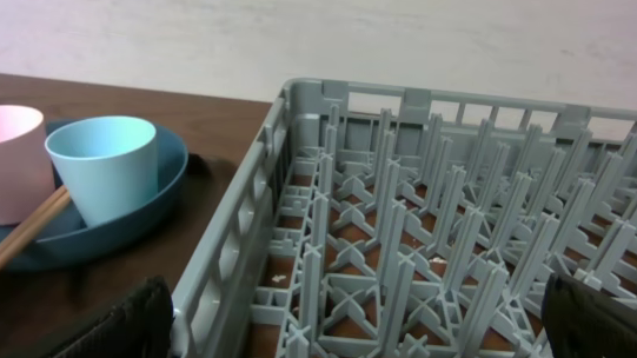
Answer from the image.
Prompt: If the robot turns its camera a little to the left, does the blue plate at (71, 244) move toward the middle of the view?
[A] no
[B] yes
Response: [B] yes

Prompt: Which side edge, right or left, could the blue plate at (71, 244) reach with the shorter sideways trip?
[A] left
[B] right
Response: [A] left

